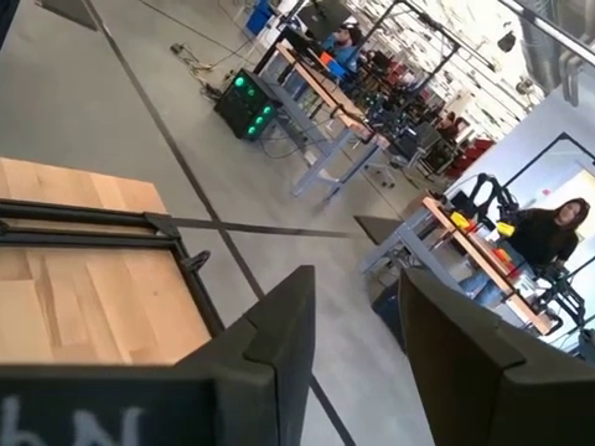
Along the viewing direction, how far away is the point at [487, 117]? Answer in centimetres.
479.1
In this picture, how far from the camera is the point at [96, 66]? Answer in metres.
3.164
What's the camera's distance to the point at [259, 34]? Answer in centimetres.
583.0
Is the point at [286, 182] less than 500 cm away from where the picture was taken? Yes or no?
yes
